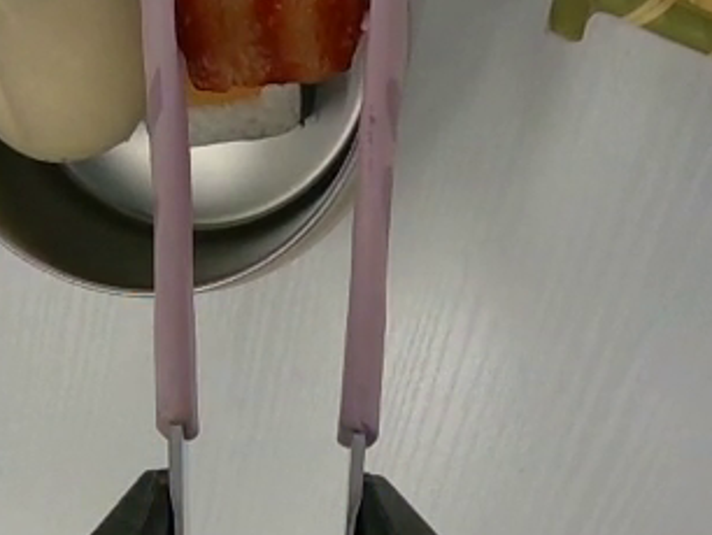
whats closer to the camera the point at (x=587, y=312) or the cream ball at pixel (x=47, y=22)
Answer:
cream ball at pixel (x=47, y=22)
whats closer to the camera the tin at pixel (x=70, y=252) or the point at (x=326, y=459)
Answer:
tin at pixel (x=70, y=252)
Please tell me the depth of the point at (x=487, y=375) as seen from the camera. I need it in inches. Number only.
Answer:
10
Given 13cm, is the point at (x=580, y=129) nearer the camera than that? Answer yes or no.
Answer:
no
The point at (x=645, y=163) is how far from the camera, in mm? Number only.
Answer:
244
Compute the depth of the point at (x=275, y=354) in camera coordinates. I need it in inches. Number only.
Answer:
11
